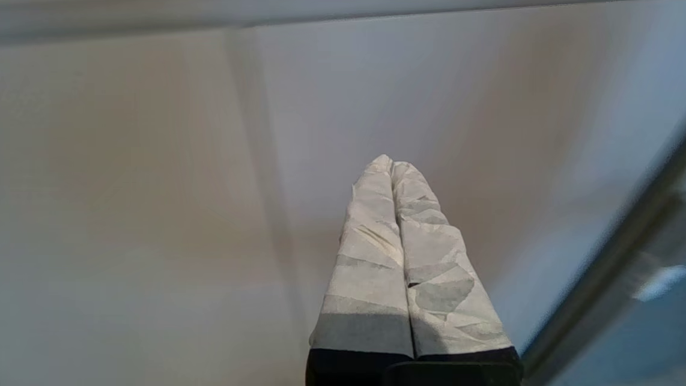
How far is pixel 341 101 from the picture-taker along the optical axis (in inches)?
14.86

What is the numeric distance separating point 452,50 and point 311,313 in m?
0.471

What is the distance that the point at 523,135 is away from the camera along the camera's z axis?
45.3 centimetres

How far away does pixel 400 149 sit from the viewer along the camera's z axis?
433 mm

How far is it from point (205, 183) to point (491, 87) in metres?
0.313

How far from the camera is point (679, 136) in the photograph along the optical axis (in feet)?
1.699

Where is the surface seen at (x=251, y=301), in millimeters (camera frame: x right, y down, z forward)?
(-136, 162, 589)

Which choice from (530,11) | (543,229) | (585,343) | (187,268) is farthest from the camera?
(585,343)

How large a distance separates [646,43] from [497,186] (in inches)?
8.58

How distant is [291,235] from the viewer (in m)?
0.499

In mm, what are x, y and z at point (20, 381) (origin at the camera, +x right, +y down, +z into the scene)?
(-434, 254, 537)

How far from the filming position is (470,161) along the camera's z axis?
0.467 meters

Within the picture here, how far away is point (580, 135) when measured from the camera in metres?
0.471

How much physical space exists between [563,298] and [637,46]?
0.601 metres

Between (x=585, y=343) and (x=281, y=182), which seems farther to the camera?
(x=585, y=343)

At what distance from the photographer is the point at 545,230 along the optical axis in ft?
2.011

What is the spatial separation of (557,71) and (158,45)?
379 millimetres

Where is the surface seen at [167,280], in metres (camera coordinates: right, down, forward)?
(-0.186, 0.093, 0.420)

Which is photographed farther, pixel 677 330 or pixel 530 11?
pixel 677 330

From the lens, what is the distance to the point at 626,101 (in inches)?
17.51

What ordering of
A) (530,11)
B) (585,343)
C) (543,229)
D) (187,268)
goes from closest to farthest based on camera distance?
(530,11)
(187,268)
(543,229)
(585,343)

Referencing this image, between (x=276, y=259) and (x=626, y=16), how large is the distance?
0.475m
